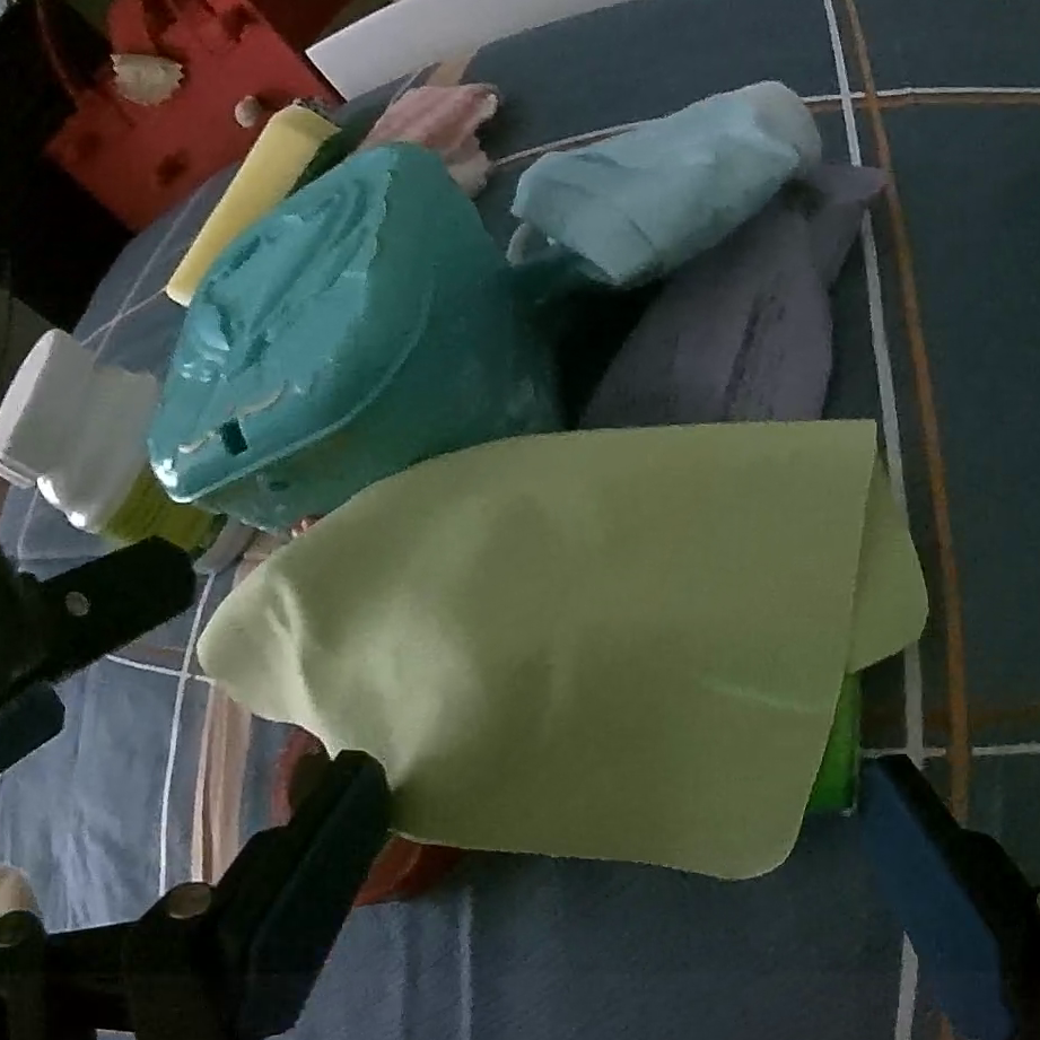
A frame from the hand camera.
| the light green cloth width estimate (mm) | 78 |
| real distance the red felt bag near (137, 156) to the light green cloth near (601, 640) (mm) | 640 |
